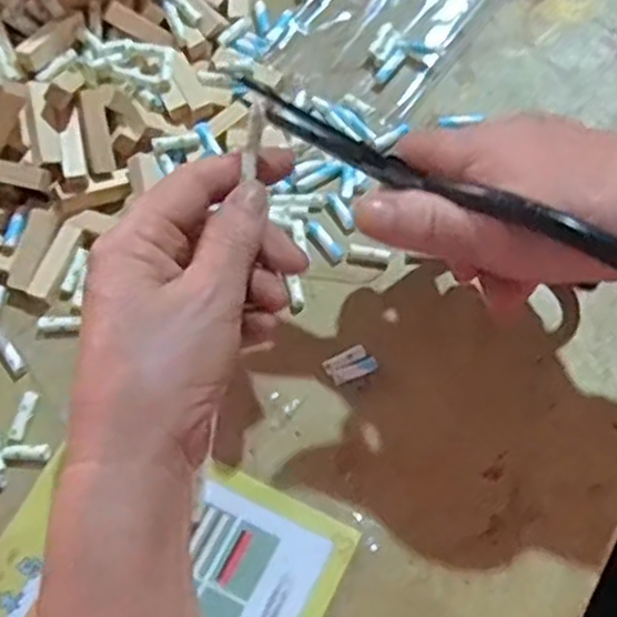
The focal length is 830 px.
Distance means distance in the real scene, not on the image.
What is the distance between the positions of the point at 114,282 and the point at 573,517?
8.60 inches

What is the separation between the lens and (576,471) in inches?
14.31

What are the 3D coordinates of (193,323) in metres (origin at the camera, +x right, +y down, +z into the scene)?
(-0.039, 0.005, 0.290)

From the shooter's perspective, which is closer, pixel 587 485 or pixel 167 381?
pixel 167 381

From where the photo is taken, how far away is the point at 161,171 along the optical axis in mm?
423

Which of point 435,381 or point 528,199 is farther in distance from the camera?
point 435,381

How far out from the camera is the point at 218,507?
36.5 cm

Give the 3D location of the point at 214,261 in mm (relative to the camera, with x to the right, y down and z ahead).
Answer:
(-34, -17, 303)

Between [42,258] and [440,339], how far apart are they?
19.6 cm

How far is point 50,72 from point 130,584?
0.866 feet

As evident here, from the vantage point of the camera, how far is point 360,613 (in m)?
0.345

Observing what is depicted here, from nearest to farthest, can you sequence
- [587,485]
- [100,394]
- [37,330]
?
1. [100,394]
2. [587,485]
3. [37,330]

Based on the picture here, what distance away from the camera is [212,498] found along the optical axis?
366mm

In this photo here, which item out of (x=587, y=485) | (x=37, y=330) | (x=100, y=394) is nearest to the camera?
(x=100, y=394)

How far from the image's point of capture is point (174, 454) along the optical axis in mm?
283

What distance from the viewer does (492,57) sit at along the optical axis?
0.454 metres

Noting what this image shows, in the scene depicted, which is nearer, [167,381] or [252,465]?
[167,381]

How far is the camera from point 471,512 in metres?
0.357

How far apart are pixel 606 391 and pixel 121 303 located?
22.5 centimetres

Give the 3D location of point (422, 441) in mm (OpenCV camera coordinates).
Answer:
(52, 60, 372)

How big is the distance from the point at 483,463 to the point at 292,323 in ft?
0.364

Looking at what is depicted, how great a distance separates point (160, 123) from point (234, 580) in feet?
0.746

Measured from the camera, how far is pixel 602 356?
380mm
